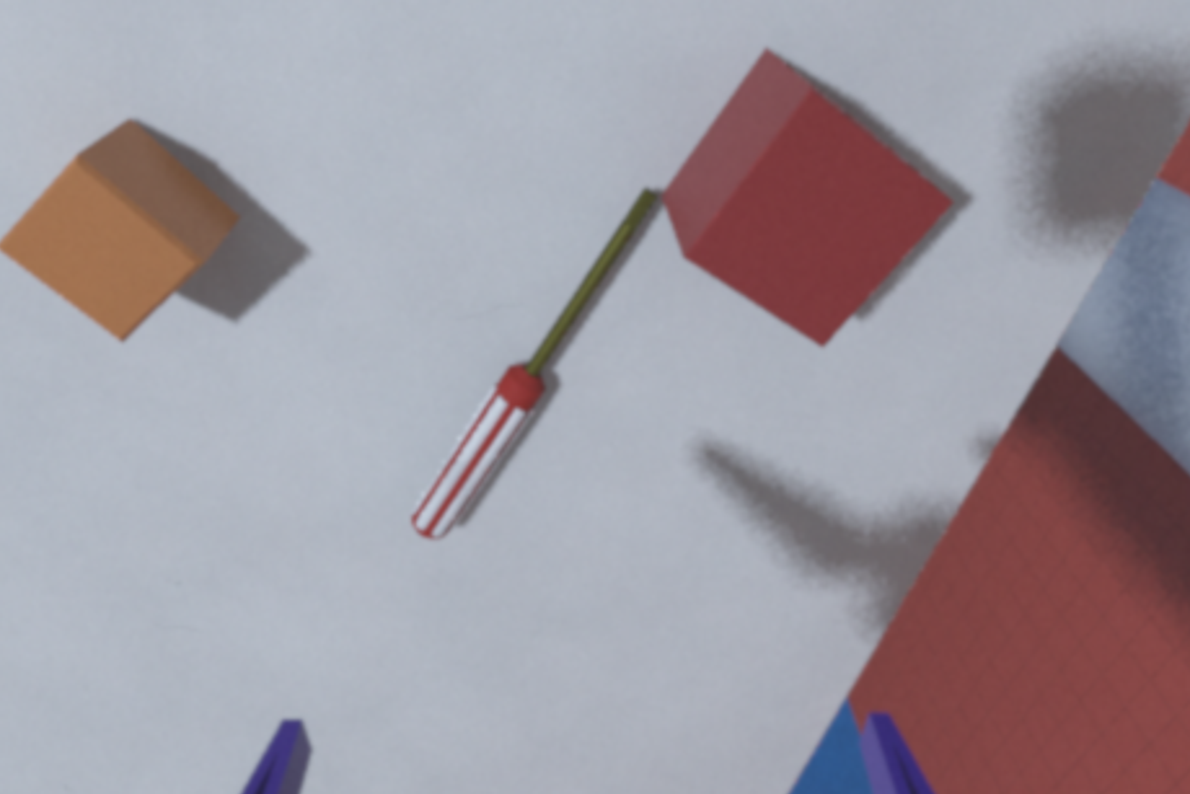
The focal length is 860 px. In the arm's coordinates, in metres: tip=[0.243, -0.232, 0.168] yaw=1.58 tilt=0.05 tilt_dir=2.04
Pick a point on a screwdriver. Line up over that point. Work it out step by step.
Screwdriver: at (510, 402)
Where the gripper would land: (562, 297)
Error right in the picture ~ -0.016 m
Error up in the picture ~ -0.027 m
Picture right, in the arm's axes = (cos(yaw), sin(yaw)) = (cos(1.58), sin(1.58)) = (-0.009, 1.000)
Picture up, in the arm's axes = (-sin(yaw), cos(yaw)) = (-1.000, -0.009)
Move = error right * picture right + error up * picture up = -0.016 * (-0.009, 1.000) + (-0.027) * (-1.000, -0.009) = (0.027, -0.016) m
Goal = tip + move = (0.243, -0.232) + (0.027, -0.016) = (0.270, -0.248) m
Length of the move = sqrt(0.027**2 + (-0.016)**2) = 0.031 m
Lined up before moving (within 0.02 m)? 0.031 >= 0.02, so no
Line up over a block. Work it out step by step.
Block: at (798, 203)
Where the gripper would land: (562, 297)
Error right in the picture ~ 0.051 m
Error up in the picture ~ 0.042 m
Picture right, in the arm's axes = (cos(yaw), sin(yaw)) = (cos(1.58), sin(1.58)) = (-0.009, 1.000)
Picture up, in the arm's axes = (-sin(yaw), cos(yaw)) = (-1.000, -0.009)
Move = error right * picture right + error up * picture up = 0.051 * (-0.009, 1.000) + 0.042 * (-1.000, -0.009) = (-0.042, 0.051) m
Goal = tip + move = (0.243, -0.232) + (-0.042, 0.051) = (0.201, -0.181) m
Length of the move = sqrt((-0.042)**2 + 0.051**2) = 0.066 m
Lined up before moving (within 0.02 m)? 0.066 >= 0.02, so no
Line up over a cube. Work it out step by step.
Cube: at (120, 228)
Where the gripper would land: (562, 297)
Error right in the picture ~ -0.101 m
Error up in the picture ~ 0.034 m
Picture right, in the arm's axes = (cos(yaw), sin(yaw)) = (cos(1.58), sin(1.58)) = (-0.009, 1.000)
Picture up, in the arm's axes = (-sin(yaw), cos(yaw)) = (-1.000, -0.009)
Move = error right * picture right + error up * picture up = -0.101 * (-0.009, 1.000) + 0.034 * (-1.000, -0.009) = (-0.033, -0.101) m
Goal = tip + move = (0.243, -0.232) + (-0.033, -0.101) = (0.210, -0.333) m
Length of the move = sqrt((-0.033)**2 + (-0.101)**2) = 0.106 m
Lined up before moving (within 0.02 m)? 0.106 >= 0.02, so no
